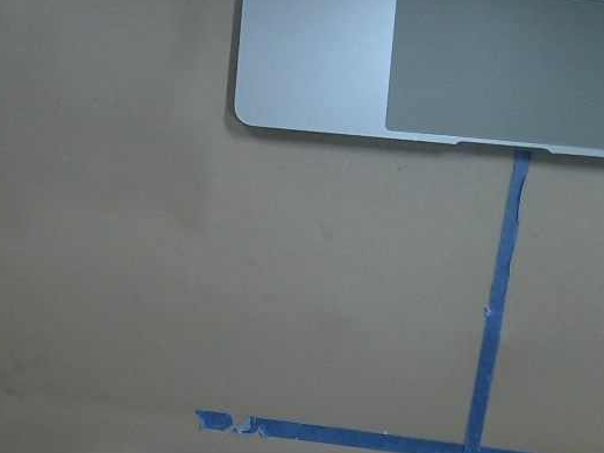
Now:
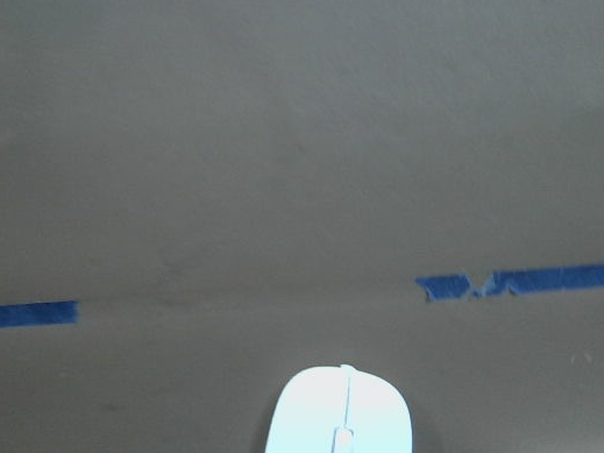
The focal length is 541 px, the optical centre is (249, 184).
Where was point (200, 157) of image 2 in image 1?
[59, 287]
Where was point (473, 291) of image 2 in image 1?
[233, 428]
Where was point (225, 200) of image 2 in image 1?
[70, 323]
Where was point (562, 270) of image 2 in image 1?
[299, 425]
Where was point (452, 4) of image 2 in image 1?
[263, 222]
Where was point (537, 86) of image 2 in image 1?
[308, 292]
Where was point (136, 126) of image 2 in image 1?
[17, 253]
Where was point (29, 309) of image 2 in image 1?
out of view
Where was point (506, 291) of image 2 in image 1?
[257, 433]
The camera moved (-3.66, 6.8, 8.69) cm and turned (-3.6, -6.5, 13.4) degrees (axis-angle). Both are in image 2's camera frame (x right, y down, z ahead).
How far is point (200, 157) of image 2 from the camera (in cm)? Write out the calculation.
Same point in image 1: (59, 287)
Lens distortion: small
Corrected for the turn = (59, 287) rotated by (3.6, 6.5, -13.4) degrees = (150, 282)
Parallax in y = 282 - 157 = 125 px
Pixels from centre = 282 - 184 = 98 px
Depth = (focal length * move down - pixels from centre * move ahead) / parallax = (541 * 6.8 - 98 * 8.69) / 125 = (3678.8 - 851.62) / 125 = 2827.18 / 125 = 22.6 cm
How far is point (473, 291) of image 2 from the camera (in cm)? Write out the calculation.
Same point in image 1: (233, 428)
Lens distortion: small
Corrected for the turn = (233, 428) rotated by (3.6, 6.5, -13.4) degrees = (346, 380)
Parallax in x = 346 - 473 = -127 px
Pixels from centre = 346 - 249 = 97 px
Depth = (focal length * move right - pixels from centre * move ahead) / parallax = (541 * (-3.66) - 97 * 8.69) / (-127) = (-1980.06 - 842.93) / (-127) = -2822.99 / (-127) = 22.2 cm
